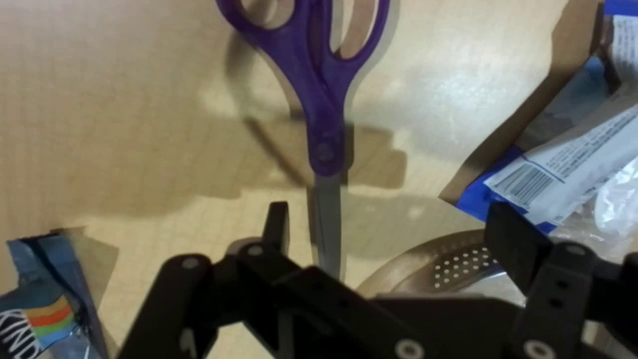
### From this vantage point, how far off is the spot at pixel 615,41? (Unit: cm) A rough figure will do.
17 centimetres.

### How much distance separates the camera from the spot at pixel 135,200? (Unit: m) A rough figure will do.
0.19 metres.

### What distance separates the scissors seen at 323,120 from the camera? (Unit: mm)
182 millimetres.

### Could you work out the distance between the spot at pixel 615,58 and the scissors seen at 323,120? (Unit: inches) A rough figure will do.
6 inches.

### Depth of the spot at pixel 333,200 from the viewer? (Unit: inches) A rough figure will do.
8 inches.

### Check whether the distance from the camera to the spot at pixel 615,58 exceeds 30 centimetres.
No.

